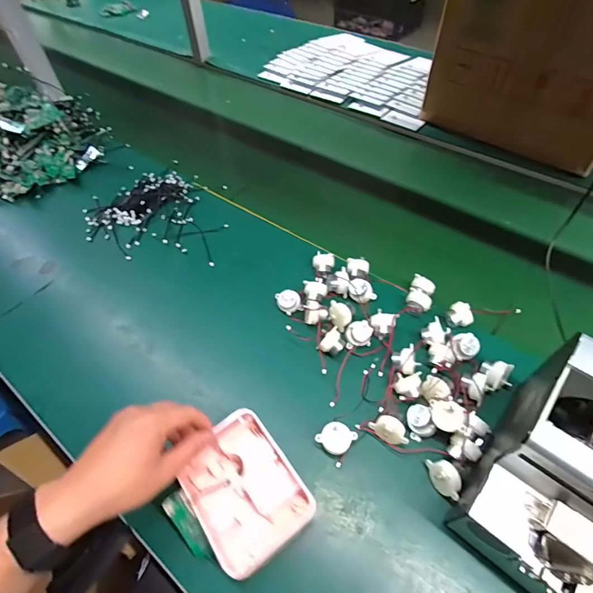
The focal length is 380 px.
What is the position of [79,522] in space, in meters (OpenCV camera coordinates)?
(-0.172, 0.180, 0.299)

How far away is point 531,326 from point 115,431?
0.52 metres

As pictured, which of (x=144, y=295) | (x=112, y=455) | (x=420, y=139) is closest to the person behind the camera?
(x=112, y=455)

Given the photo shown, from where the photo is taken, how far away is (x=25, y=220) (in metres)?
0.70

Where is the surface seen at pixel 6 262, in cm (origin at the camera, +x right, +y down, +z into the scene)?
(-48.2, -5.7, 62.6)

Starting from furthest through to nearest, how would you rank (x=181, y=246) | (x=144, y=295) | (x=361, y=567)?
(x=181, y=246) → (x=144, y=295) → (x=361, y=567)

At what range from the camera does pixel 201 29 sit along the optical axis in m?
1.03

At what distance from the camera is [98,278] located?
23.23 inches

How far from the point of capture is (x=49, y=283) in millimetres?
595

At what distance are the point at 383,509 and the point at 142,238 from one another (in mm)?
541

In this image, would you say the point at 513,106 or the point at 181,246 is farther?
the point at 513,106

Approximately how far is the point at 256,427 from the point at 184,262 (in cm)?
30.7

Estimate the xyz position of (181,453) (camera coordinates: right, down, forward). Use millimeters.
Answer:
(-112, 152, 366)

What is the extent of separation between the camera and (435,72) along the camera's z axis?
763 mm

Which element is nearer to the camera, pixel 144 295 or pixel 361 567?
pixel 361 567

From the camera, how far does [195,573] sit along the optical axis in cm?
35.6

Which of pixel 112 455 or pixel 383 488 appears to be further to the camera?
pixel 383 488

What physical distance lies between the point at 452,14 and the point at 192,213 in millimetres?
591

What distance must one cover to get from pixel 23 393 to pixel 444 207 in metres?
0.75

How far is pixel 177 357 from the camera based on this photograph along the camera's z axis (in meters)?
0.50

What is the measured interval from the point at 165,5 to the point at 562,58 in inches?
55.45

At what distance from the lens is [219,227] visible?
0.65 meters

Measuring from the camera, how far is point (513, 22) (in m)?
0.64
